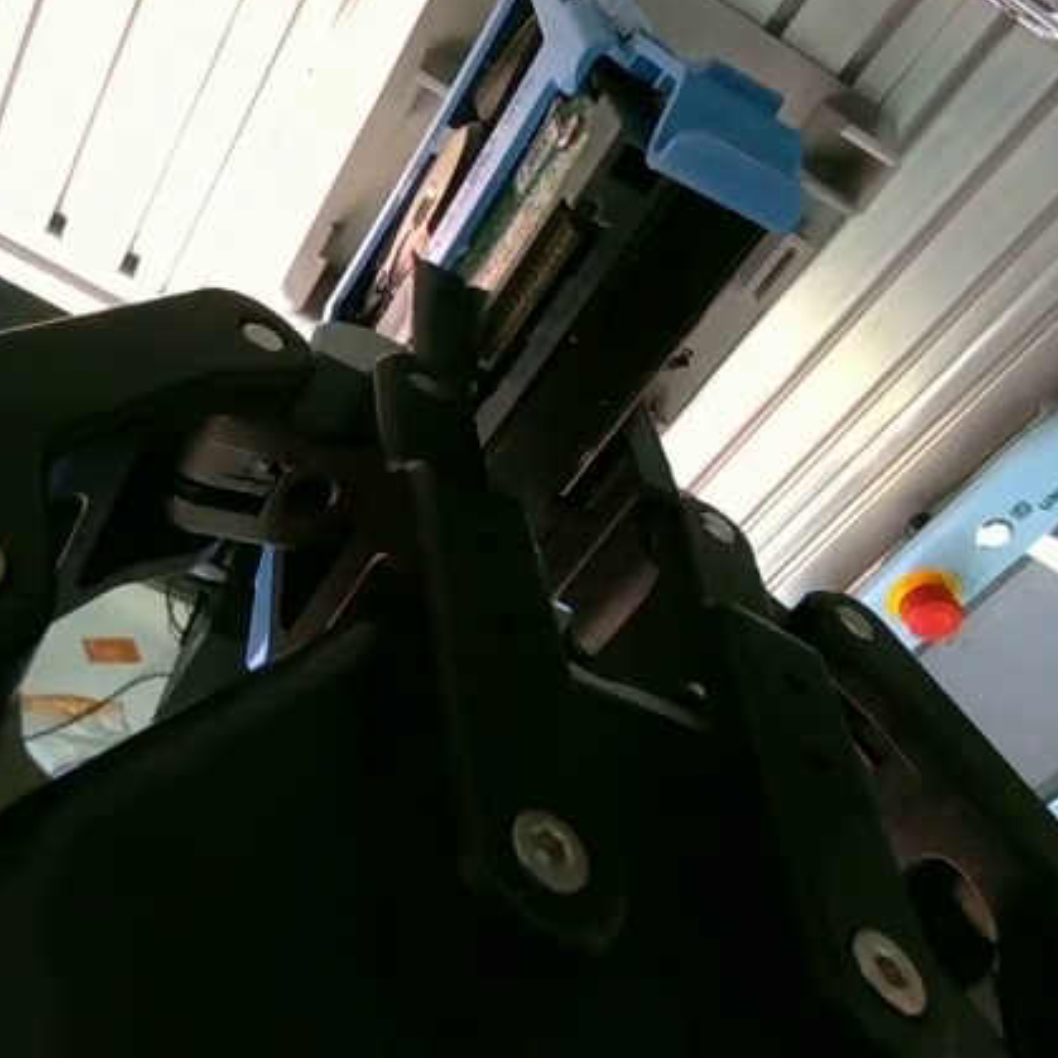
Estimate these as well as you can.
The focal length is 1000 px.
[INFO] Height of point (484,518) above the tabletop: 38.0 centimetres
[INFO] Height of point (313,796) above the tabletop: 41.3 centimetres
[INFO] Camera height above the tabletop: 45.8 centimetres
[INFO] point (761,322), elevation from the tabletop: 0.0 centimetres
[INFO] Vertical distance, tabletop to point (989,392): 0.0 centimetres
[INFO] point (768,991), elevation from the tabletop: 41.8 centimetres
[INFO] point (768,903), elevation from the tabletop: 41.2 centimetres
